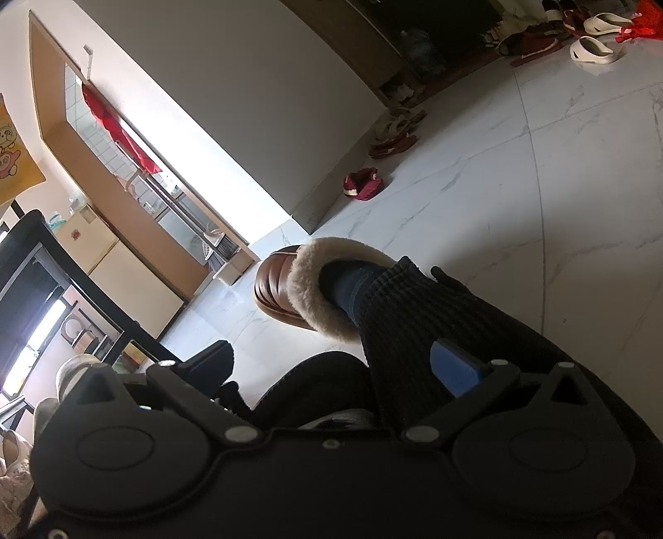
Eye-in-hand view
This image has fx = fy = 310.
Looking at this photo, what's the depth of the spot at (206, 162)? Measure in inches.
Around 40.0 inches.
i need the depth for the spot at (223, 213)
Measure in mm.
Around 1227 millimetres.
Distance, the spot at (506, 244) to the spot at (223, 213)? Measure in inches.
Around 44.9 inches.
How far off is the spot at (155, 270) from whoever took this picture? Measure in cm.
Around 235.9 centimetres.
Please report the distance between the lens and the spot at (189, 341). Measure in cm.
Around 134.6 centimetres.
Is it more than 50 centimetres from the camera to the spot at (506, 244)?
No.
